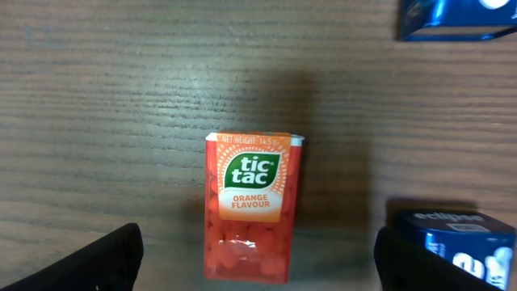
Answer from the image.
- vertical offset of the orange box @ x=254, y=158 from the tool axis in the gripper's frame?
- 3 cm up.
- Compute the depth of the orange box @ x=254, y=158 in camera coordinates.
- Approximately 10 cm.
